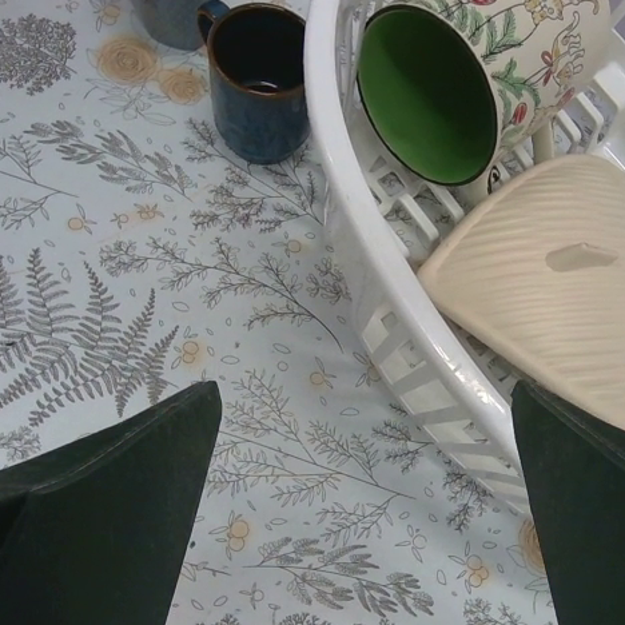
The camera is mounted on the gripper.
> Please report the left/right offset of the white basket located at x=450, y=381 from the gripper. Measure in cm. Roughly is fine. Answer in JSON. Count right as positive.
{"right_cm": 3}
> If the hand keeps moving straight where it points, how far until the fingertips are level with the white basket (cm)? Roughly is fine. Answer in JSON.
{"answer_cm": 2}
